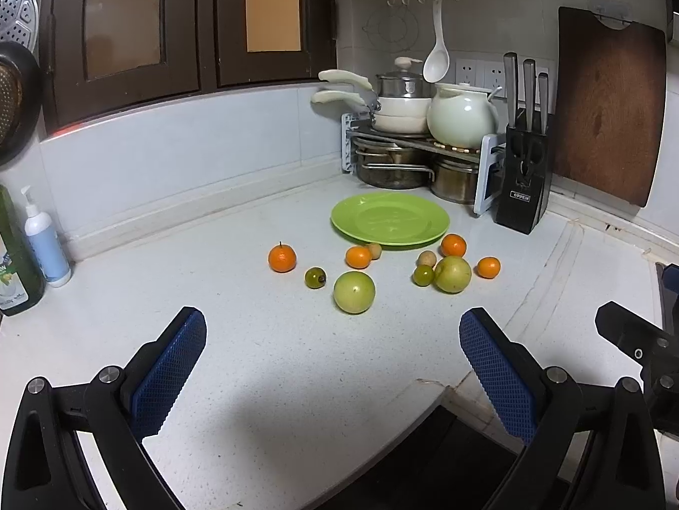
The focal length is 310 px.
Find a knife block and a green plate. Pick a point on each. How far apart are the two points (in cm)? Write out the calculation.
Knife block: at (524, 178), depth ≈ 49.2 cm
Green plate: at (390, 219), depth ≈ 58.3 cm
Offset in the image plane ≈ 26.0 cm
Depth offset = 58.3 - 49.2 = 9.1 cm
Total distance = √(offset in the image plane² + depth offset²) = √(26.0² + 9.1²) = 27.5 cm
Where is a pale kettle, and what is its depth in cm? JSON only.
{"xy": [462, 117], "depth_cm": 53.5}
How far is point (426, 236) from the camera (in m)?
0.496
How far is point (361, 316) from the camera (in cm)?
35.9
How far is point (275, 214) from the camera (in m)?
0.627
